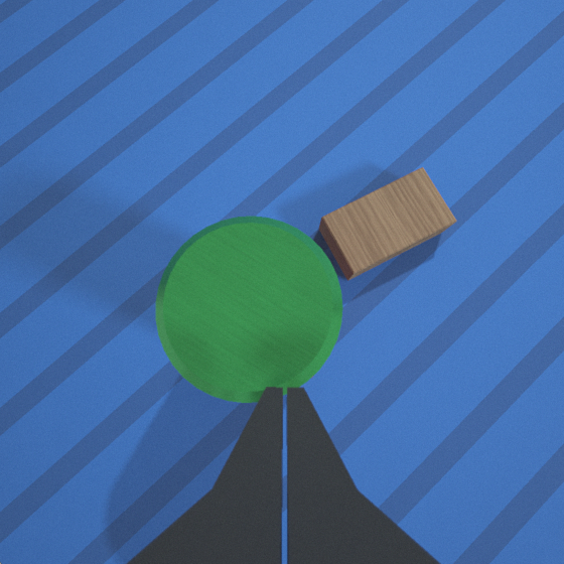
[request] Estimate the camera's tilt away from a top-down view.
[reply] 10°
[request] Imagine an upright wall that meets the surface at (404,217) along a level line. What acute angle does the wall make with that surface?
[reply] 90°
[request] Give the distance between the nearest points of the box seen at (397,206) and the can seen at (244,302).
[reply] 2.9 centimetres
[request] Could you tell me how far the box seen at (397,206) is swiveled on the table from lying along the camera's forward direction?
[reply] 67°
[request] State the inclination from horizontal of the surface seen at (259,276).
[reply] 0°
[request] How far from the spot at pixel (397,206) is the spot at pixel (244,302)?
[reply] 14.9 centimetres
